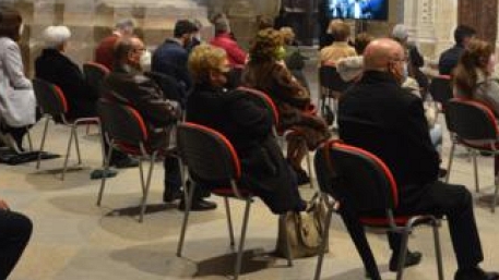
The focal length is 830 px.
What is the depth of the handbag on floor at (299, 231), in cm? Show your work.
Edges: (313, 197), (313, 257)
Real span ≈ 34.1 cm
Apparent span = 257 - 197 = 60 px
Depth = focal length * real span / apparent span = 830 * 34.1 / 60 = 471.7 cm
